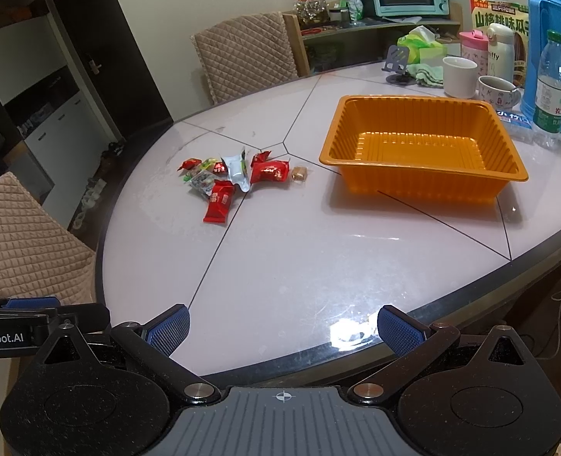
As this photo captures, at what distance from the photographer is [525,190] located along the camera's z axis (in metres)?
0.320

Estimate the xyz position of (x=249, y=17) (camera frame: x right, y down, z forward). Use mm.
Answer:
(-148, -977, 1081)

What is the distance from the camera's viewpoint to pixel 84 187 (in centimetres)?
225.5

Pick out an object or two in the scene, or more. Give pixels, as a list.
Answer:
- water bottle (551, 91)

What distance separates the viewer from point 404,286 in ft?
0.951

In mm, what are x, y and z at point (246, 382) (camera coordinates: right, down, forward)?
(-35, 156, 261)

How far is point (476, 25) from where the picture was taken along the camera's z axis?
1.628ft

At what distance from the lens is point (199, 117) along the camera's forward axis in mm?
771

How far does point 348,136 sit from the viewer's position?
44.1 centimetres

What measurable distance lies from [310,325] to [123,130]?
11.409 ft

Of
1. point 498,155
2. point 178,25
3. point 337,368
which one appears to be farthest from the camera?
point 178,25

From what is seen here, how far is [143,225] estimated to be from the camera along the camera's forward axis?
48.6 centimetres

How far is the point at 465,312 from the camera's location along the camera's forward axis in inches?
9.88

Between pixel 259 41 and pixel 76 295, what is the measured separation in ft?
4.440

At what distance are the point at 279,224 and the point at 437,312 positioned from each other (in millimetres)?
234

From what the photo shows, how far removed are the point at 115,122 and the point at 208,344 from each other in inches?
134.35

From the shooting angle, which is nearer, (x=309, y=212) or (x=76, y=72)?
(x=309, y=212)

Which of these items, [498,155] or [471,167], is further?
[471,167]
